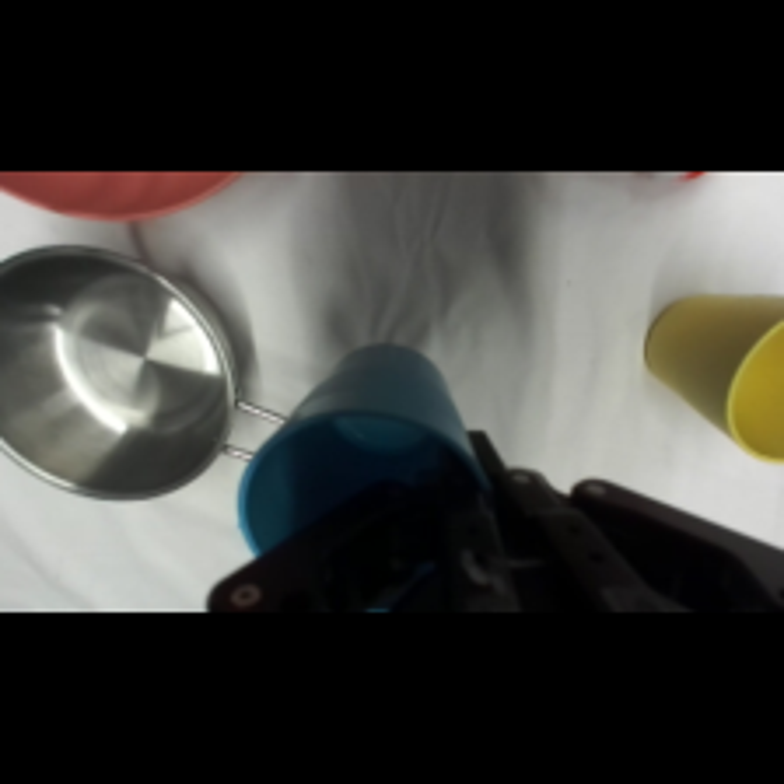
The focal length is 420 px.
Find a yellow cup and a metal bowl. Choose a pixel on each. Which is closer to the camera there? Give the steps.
Yellow cup: pixel (722, 355), depth ≈ 20.1 cm
Metal bowl: pixel (117, 386), depth ≈ 26.3 cm
Comparison: 20.1 < 26.3
Closer to the camera: yellow cup
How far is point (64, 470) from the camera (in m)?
0.24
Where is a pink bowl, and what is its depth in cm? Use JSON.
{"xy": [78, 194], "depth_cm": 18.4}
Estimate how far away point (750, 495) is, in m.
0.31
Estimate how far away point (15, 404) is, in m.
0.23
